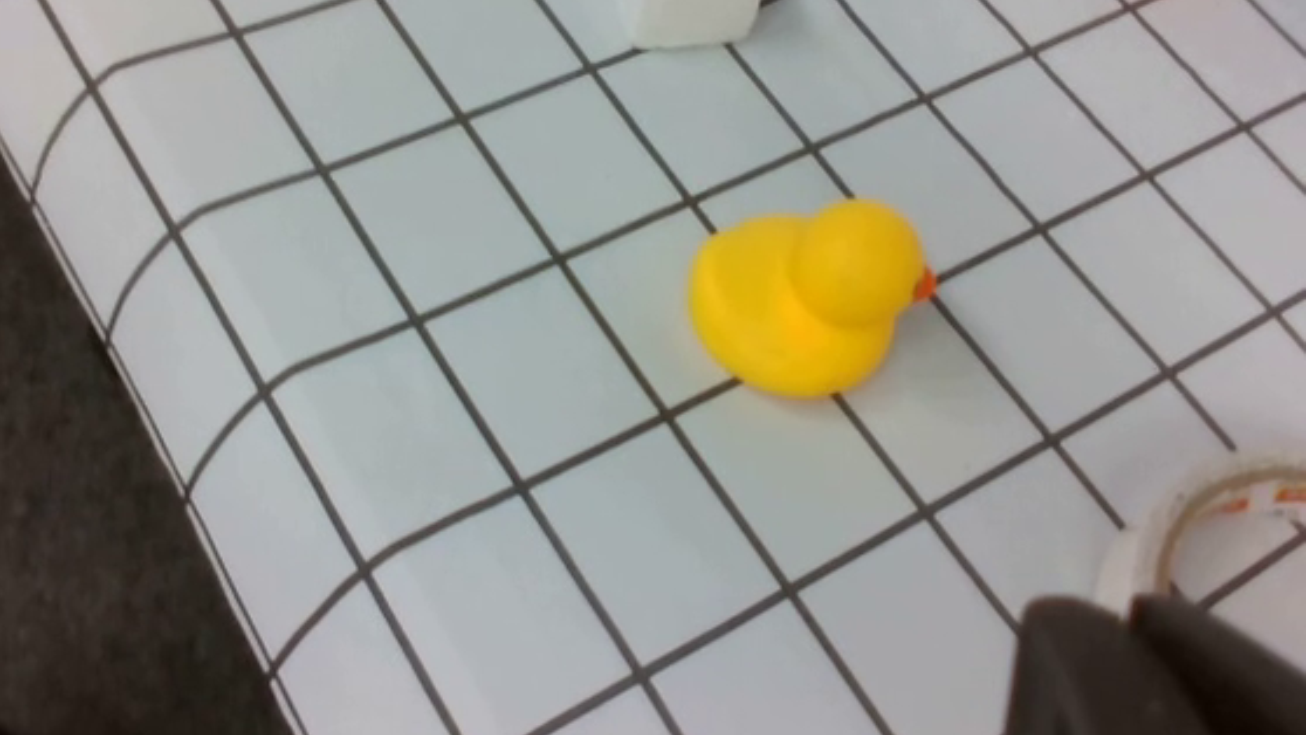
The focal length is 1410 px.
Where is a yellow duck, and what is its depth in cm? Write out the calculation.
Position in the image: (799, 298)
Edges: (797, 215), (832, 392)
Apparent size = √((832 - 797)² + (392 - 215)²) = 180 px
Actual size ≈ 4.4 cm
Distance = focal length · actual size / apparent size = 1410 · 4.4 / 180 = 34.5 cm
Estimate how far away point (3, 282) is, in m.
1.137
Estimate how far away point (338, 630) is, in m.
0.306
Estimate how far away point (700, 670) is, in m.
0.306
